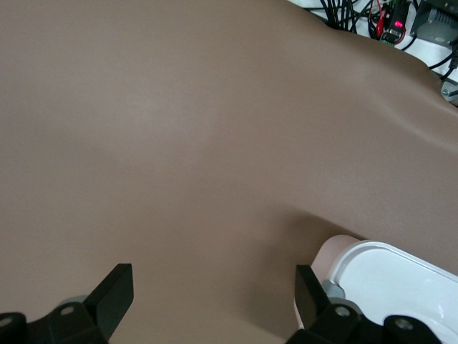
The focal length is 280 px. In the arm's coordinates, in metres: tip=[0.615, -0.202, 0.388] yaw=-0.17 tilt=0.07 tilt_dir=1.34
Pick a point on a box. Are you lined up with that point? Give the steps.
Box: at (378, 276)
Where the gripper would land: (225, 202)
Offset right in the image ≈ 0.226 m
Offset up in the image ≈ -0.095 m
Image right, in the arm's axes = (cos(yaw), sin(yaw)) = (cos(-0.17), sin(-0.17)) = (0.986, -0.169)
Image up, in the arm's axes = (-sin(yaw), cos(yaw)) = (0.169, 0.986)
Move = offset right × image right + offset up × image up = 0.226 × (0.986, -0.169) + (-0.095) × (0.169, 0.986) = (0.207, -0.132) m
Target = tip + move = (0.615, -0.202) + (0.207, -0.132) = (0.822, -0.334) m
Distance to move = √(0.207² + (-0.132)²) = 0.246 m
Lined up (within 0.02 m)? 0.246 ≥ 0.02, so no
